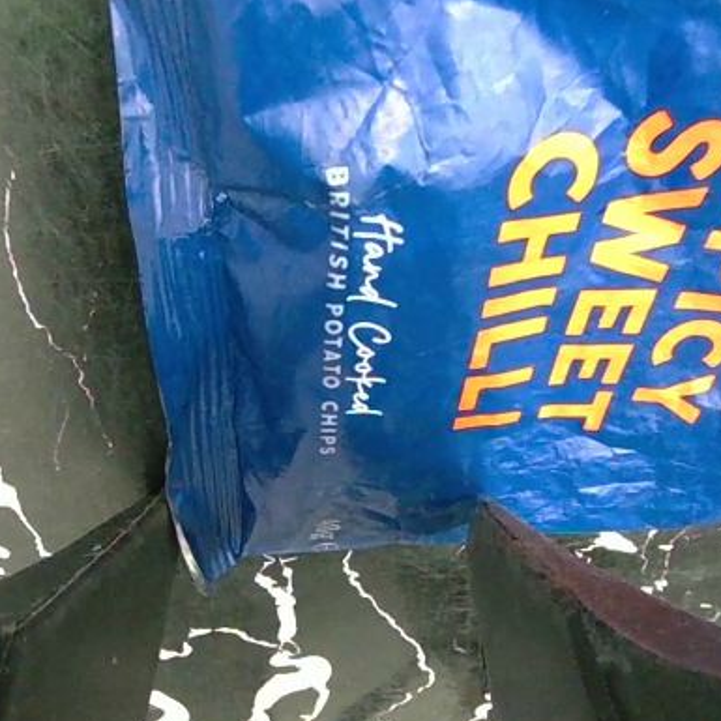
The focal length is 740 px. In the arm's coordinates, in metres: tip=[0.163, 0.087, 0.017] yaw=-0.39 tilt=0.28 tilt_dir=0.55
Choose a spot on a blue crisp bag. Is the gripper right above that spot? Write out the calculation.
Blue crisp bag: pixel (568, 244)
Where the gripper would land: (317, 516)
Gap right in the picture ≈ 0.032 m
Gap up in the picture ≈ 0.064 m
Picture right, in the arm's axes = (cos(yaw), sin(yaw)) = (cos(-0.39), sin(-0.39)) = (0.925, -0.380)
Picture up, in the arm's axes = (-sin(yaw), cos(yaw)) = (0.380, 0.925)
Move = gap right · picture right + gap up · picture up = 0.032 · (0.925, -0.380) + 0.064 · (0.380, 0.925) = (0.054, 0.047) m
New position = tip + move = (0.163, 0.087) + (0.054, 0.047) = (0.217, 0.134) m
Distance to move = √(0.054² + 0.047²) = 0.072 m
Lined up (within 0.02 m)? 0.072 ≥ 0.02, so no
